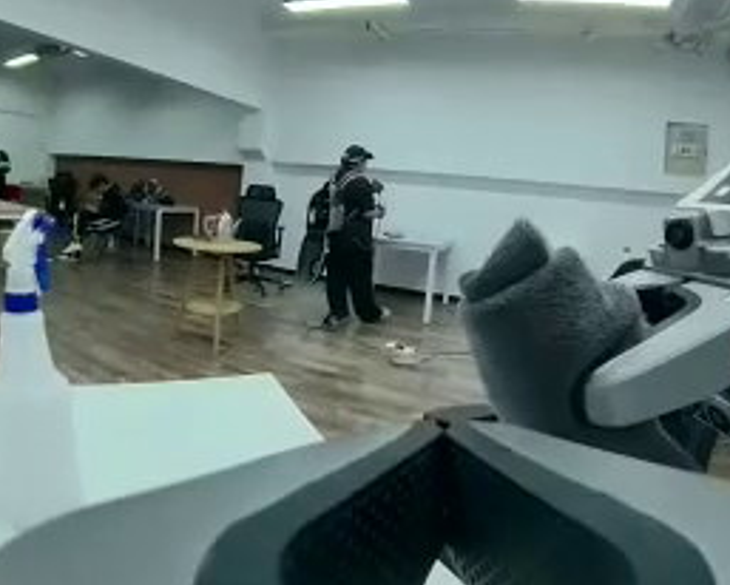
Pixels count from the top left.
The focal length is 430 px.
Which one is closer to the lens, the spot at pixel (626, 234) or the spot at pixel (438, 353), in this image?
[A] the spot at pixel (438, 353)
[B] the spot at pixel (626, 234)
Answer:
[A] the spot at pixel (438, 353)
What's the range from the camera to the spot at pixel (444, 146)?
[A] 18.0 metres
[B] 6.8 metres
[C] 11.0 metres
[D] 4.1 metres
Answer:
[D] 4.1 metres
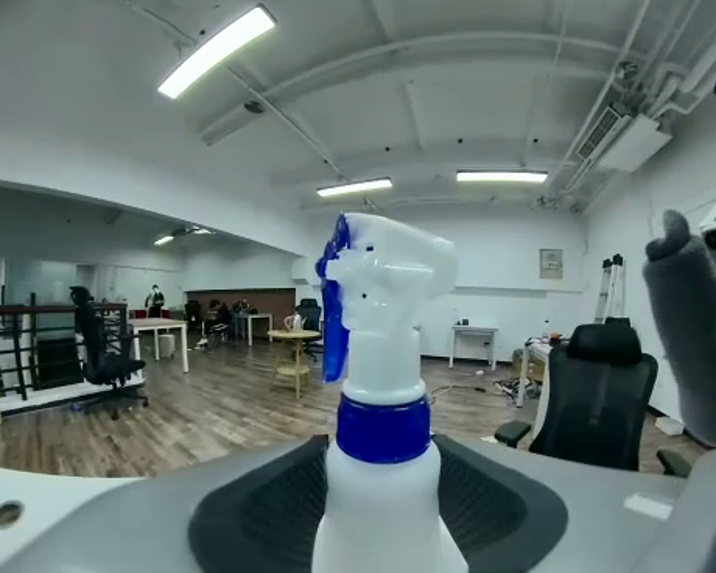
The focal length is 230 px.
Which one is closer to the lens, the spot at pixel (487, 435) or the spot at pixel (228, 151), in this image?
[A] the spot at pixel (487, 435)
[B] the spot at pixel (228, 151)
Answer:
[A] the spot at pixel (487, 435)
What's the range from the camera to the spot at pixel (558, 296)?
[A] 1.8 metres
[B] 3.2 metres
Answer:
[B] 3.2 metres
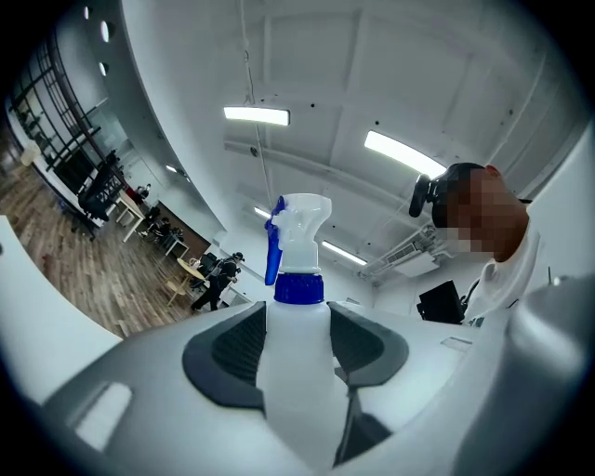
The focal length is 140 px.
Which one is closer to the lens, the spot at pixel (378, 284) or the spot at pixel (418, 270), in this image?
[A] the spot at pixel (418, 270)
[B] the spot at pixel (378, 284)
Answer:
[A] the spot at pixel (418, 270)
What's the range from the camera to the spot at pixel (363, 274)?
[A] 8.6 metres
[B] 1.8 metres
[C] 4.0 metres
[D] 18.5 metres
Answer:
[C] 4.0 metres
